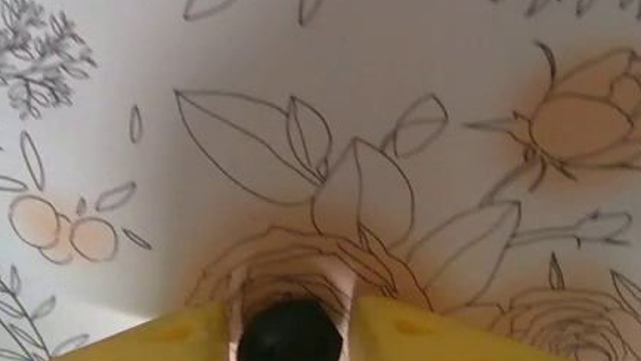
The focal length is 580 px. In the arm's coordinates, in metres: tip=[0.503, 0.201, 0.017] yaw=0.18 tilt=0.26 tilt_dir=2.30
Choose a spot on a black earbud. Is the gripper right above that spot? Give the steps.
Black earbud: at (290, 343)
Spot straight below the gripper: (290, 327)
Offset right in the picture ≈ 0.000 m
Offset up in the picture ≈ 0.000 m
Picture right, in the arm's axes = (cos(yaw), sin(yaw)) = (cos(0.18), sin(0.18)) = (0.984, 0.179)
Picture up, in the arm's axes = (-sin(yaw), cos(yaw)) = (-0.179, 0.984)
Move = offset right × picture right + offset up × picture up = 0.000 × (0.984, 0.179) + 0.000 × (-0.179, 0.984) = (0.000, 0.000) m
Target = tip + move = (0.503, 0.201) + (0.000, 0.000) = (0.503, 0.201) m
Distance to move = √(0.000² + 0.000²) = 0.000 m
Lined up (within 0.02 m)? 0.000 < 0.02, so yes
